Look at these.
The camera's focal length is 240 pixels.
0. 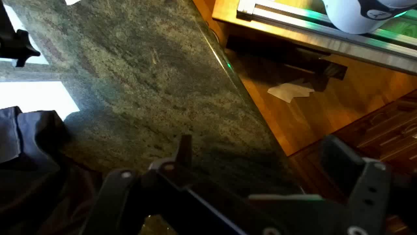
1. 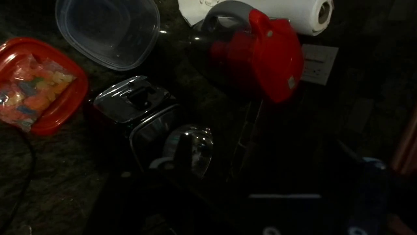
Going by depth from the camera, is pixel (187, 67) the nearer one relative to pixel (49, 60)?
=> no
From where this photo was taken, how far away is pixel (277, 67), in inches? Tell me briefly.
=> That's 19.7 in.
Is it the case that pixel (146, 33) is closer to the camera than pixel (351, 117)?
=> yes
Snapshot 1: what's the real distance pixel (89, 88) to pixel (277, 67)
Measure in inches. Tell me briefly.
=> ~16.6 in
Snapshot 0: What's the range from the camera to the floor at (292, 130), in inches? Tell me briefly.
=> Roughly 52.5 in.
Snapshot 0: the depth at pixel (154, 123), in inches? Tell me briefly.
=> Around 19.6 in.
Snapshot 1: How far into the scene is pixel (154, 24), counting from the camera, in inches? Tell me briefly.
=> Around 21.2 in.
